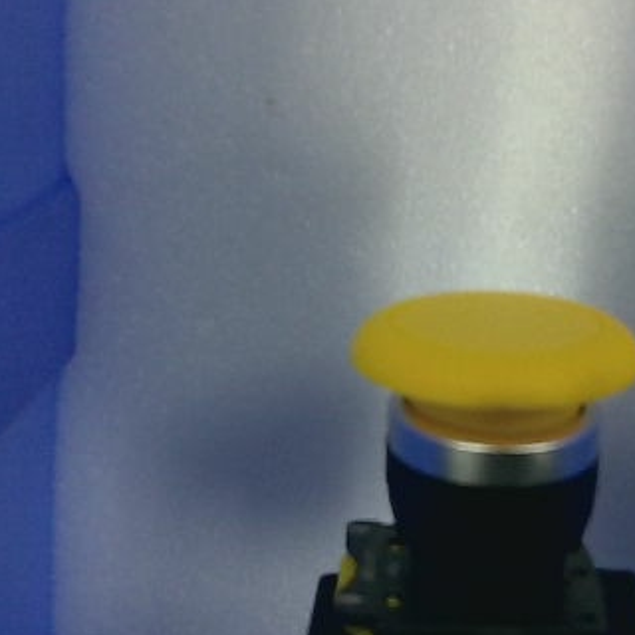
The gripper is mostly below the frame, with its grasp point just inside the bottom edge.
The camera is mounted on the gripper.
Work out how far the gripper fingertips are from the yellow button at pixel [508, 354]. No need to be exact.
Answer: 53 millimetres
